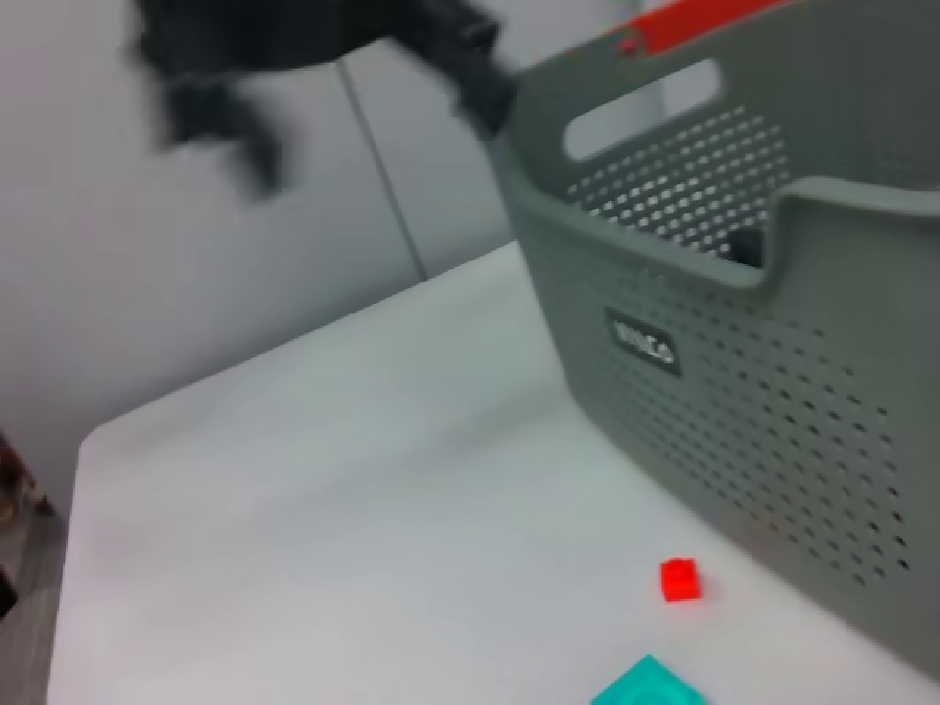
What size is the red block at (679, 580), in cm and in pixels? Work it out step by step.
Real span ≈ 1.8 cm
Edge pixels: (676, 558), (683, 600)
Span in the image = √((683 − 676)² + (600 − 558)²) = 43 px
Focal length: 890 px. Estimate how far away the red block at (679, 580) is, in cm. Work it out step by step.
Distance = focal length × real span / span in the image = 890 × 1.8 / 43 = 37.3 cm
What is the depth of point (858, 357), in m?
0.259
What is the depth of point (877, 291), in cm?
23.7
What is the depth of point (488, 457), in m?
0.525
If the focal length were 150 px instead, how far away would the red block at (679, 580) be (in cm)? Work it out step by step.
Distance = focal length × real span / span in the image = 150 × 1.8 / 43 = 6.3 cm
